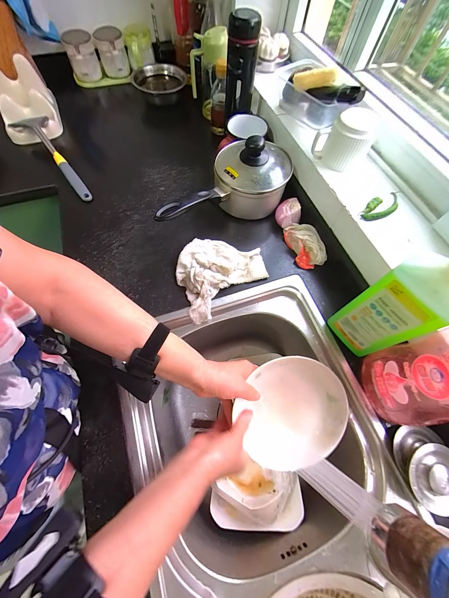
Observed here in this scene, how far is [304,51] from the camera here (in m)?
0.606

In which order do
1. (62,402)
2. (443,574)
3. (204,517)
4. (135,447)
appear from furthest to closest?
(204,517), (135,447), (62,402), (443,574)

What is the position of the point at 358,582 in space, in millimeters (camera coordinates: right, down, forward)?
(176, 372, 311)

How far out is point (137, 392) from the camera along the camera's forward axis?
33.3 centimetres

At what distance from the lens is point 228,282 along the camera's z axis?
46.7 centimetres

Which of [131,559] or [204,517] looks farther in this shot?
[204,517]

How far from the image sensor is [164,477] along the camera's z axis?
0.282 meters

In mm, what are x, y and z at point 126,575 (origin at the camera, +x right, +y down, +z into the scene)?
(-89, 251, 214)

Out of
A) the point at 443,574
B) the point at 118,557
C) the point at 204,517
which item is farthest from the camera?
the point at 204,517

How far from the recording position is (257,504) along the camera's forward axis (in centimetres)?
42.1

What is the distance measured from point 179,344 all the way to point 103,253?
30.4cm

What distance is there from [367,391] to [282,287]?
0.234 meters

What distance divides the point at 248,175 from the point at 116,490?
0.572 metres

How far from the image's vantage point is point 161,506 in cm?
25.7

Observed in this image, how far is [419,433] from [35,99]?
3.731 ft

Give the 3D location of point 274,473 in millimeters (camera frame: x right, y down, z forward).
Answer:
(78, 275, 372)

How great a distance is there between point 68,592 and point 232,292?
1.324 feet

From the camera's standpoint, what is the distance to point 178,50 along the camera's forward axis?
0.758m

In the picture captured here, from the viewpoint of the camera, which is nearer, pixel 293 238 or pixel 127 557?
pixel 127 557

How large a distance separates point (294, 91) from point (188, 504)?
29.34 inches

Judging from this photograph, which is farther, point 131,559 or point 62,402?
point 62,402

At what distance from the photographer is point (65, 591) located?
0.202 m

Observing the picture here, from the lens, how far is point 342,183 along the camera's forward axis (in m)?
0.486
